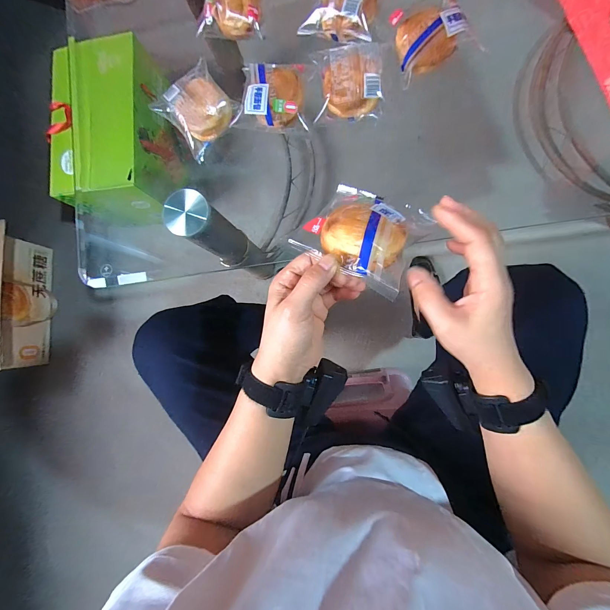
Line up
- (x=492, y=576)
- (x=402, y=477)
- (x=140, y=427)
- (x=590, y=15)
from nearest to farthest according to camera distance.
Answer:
1. (x=492, y=576)
2. (x=402, y=477)
3. (x=590, y=15)
4. (x=140, y=427)

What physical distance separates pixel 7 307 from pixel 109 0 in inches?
43.61

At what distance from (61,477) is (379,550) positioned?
1.196 m

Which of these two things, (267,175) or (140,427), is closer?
(267,175)

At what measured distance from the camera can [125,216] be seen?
0.905 m

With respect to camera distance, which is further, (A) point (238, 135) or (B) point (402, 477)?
(A) point (238, 135)

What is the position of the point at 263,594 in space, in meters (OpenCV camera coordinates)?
(-0.025, 0.177, 0.179)

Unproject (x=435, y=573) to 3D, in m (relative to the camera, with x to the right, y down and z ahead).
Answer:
(0.082, 0.169, 0.184)

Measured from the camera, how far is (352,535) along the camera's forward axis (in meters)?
0.217

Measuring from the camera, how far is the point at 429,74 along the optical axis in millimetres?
769

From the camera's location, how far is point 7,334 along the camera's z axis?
2.748 ft

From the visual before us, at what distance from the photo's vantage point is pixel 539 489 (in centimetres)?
25.1

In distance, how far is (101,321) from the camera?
0.982 m

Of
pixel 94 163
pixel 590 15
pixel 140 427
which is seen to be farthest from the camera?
pixel 140 427

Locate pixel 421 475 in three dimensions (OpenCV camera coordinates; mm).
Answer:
(136, 200, 342)

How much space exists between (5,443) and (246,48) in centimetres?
152.0

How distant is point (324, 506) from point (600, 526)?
22.7cm

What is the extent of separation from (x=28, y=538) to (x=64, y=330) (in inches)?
25.52

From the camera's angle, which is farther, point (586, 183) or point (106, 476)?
point (106, 476)

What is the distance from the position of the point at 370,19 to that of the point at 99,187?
0.692 metres

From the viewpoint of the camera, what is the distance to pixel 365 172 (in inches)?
36.49

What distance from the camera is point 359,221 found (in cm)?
25.8

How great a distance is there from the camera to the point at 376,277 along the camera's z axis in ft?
0.799
